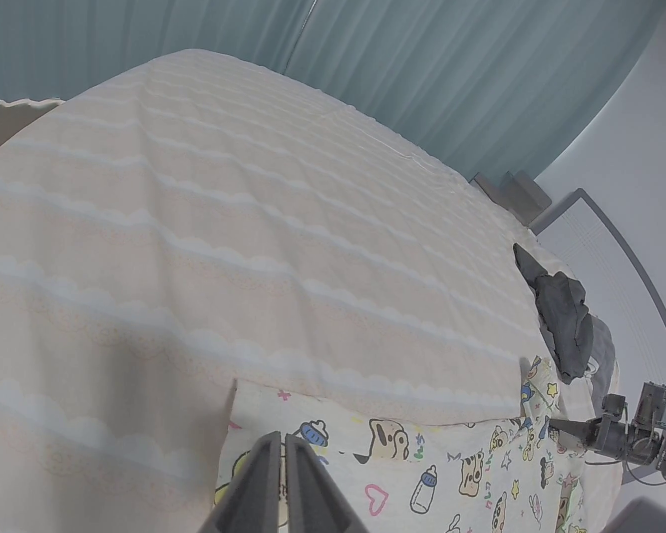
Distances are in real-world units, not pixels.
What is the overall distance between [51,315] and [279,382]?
0.517ft

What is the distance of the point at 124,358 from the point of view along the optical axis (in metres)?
0.11

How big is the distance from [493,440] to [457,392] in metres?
0.07

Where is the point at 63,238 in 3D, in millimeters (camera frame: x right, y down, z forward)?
(-197, -29, 130)

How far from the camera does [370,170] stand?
1.667 feet

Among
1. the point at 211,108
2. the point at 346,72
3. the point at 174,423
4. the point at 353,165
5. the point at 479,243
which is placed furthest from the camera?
the point at 346,72

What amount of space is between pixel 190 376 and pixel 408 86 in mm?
1393

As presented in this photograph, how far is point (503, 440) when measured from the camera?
0.744 ft

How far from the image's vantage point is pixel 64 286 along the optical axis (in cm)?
11.3

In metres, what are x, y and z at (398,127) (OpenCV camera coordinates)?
(0.343, -0.699, 1.254)

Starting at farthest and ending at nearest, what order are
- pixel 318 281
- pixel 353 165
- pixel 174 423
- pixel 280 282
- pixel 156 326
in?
pixel 353 165, pixel 318 281, pixel 280 282, pixel 156 326, pixel 174 423

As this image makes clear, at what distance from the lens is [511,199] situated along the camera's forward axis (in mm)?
1594

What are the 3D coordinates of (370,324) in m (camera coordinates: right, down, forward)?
(0.035, 0.053, 0.239)

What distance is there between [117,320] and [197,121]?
0.32m

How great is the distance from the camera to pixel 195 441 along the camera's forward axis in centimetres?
10.7

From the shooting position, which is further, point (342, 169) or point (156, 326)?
point (342, 169)

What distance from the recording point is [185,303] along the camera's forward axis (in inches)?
6.13

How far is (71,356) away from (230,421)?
103mm

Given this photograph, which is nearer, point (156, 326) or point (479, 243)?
point (156, 326)

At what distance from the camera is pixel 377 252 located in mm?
326

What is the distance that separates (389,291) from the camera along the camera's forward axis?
0.29 meters

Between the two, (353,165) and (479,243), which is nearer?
(353,165)

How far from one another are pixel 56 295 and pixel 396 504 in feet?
0.89
